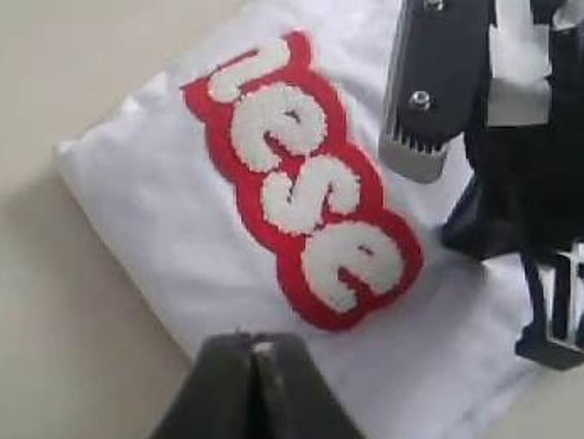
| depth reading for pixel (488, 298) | 39.8 cm |
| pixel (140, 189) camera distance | 38.8 cm |
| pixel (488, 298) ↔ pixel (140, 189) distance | 17.1 cm |
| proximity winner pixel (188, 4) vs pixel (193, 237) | pixel (193, 237) |
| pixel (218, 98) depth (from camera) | 40.2 cm |
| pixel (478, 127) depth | 29.3 cm |
